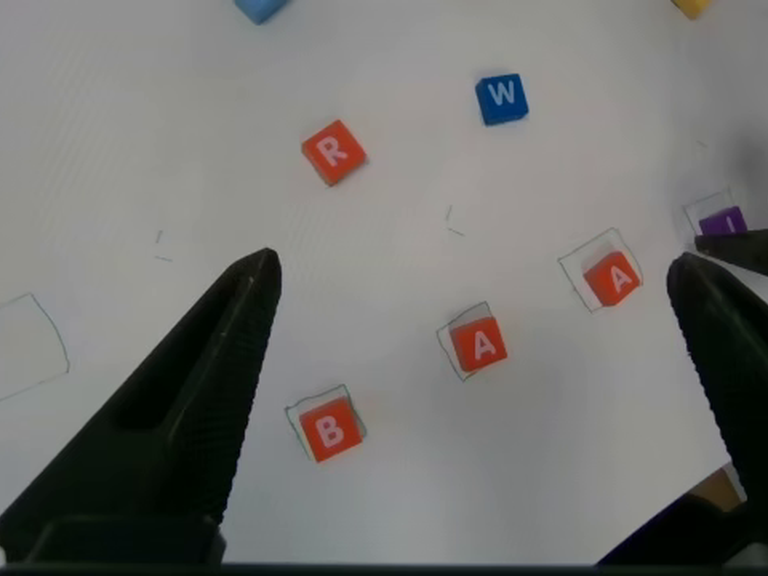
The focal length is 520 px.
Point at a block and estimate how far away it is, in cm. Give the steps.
Pixel: (498, 90)
Endpoints: (480, 104), (524, 93)
Size in pixels = sqrt((524 - 480)^2 + (104 - 93)^2) = 45 px
True size ≈ 3.3 cm
Depth = focal length * true size / size in pixels = 520 * 3.3 / 45 = 38.1 cm
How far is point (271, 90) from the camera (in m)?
0.334
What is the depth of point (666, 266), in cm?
40.6
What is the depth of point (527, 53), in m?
0.387
